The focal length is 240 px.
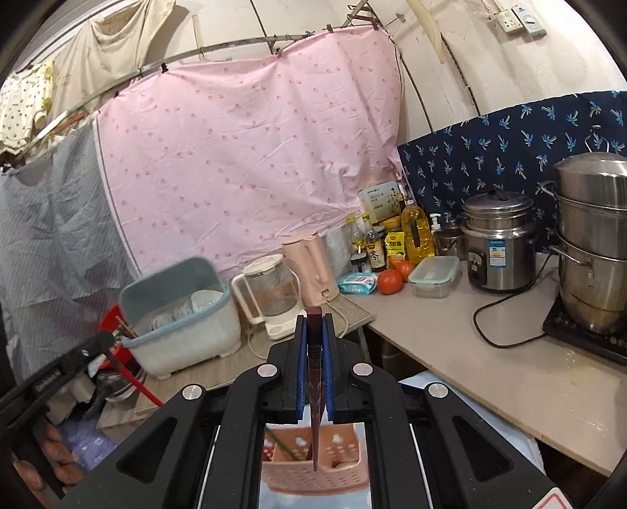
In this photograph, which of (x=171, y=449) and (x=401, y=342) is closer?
(x=171, y=449)

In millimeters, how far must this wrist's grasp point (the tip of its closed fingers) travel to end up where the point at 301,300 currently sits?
721

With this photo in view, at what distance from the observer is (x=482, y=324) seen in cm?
48.5

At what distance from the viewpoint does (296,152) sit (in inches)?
36.05

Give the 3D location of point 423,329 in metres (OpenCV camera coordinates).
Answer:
(0.279, 0.170, 0.574)

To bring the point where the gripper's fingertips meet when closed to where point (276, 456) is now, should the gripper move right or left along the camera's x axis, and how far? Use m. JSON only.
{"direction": "left", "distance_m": 0.060}

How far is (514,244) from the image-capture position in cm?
46.8

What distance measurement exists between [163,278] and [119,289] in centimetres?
29.8

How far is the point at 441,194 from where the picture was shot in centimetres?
96.3

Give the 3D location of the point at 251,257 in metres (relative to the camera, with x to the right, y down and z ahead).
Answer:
(-0.245, -0.026, 0.917)

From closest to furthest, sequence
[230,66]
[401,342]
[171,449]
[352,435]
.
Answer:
1. [171,449]
2. [352,435]
3. [401,342]
4. [230,66]

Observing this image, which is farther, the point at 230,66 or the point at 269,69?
the point at 269,69

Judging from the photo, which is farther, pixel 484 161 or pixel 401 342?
pixel 484 161

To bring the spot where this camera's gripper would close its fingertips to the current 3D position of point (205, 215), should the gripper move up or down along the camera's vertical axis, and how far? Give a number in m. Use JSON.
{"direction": "up", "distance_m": 0.214}

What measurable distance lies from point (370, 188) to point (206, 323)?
2.945 ft

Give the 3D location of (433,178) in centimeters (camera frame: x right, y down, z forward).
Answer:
(53.2, -38.5, 96.3)

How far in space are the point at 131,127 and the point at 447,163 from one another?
4.204 feet

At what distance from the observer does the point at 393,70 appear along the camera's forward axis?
33.20 inches

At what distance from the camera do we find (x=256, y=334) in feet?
2.516

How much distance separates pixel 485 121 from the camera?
571 mm

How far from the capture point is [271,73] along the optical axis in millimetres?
813

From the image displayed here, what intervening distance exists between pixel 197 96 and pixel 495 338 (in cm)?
123.3

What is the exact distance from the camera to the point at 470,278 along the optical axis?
618mm

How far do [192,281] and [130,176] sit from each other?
0.486 meters

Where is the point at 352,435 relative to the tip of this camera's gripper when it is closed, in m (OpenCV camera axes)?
(0.050, 0.203, 0.146)

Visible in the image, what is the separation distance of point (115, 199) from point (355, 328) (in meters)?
0.974

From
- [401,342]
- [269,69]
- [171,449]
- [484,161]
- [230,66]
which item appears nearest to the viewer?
[171,449]
